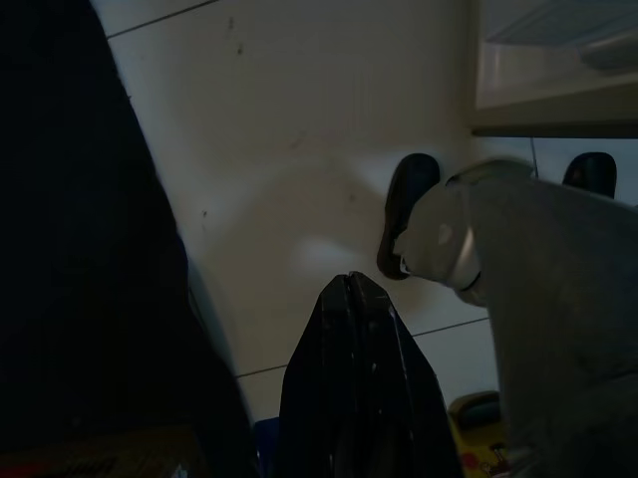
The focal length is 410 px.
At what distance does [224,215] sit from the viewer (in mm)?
588

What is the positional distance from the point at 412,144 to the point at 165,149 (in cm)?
34.2

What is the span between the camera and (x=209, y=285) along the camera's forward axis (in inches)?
23.80

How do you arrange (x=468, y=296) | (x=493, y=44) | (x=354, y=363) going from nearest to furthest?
(x=354, y=363), (x=468, y=296), (x=493, y=44)

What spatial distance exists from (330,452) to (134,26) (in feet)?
2.014

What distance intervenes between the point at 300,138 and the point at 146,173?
222mm

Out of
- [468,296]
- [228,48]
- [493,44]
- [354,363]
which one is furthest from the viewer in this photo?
[228,48]

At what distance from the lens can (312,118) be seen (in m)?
0.569

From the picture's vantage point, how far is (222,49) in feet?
1.787

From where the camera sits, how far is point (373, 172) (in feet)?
1.910

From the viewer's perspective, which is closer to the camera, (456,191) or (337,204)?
(456,191)

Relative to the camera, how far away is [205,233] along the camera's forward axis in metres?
0.592

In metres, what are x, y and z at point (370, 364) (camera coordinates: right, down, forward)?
(0.009, 0.023, 0.074)

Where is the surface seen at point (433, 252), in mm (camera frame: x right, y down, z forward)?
(74, 10, 272)

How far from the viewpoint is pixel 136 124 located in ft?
1.815

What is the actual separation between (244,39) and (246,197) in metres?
0.214

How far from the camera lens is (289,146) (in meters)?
0.576

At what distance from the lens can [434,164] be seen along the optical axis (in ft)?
1.805

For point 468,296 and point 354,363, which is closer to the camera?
point 354,363

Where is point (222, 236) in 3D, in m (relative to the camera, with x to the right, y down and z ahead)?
(-0.145, -0.002, 0.594)

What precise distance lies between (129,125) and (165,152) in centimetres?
5.9

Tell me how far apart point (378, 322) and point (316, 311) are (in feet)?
0.047

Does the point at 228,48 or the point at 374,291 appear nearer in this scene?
the point at 374,291
